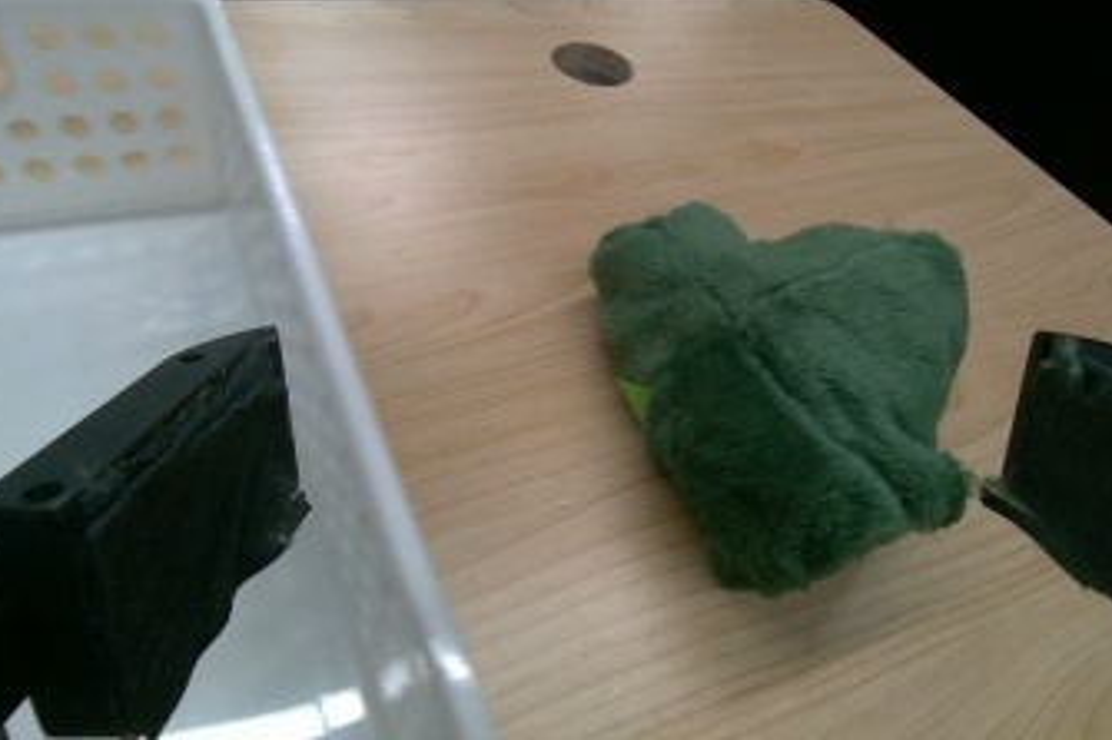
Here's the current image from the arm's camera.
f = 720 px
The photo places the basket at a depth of 26.5 cm.
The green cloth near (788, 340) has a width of 11.0 cm.
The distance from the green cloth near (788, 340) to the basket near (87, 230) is 25.2 cm.
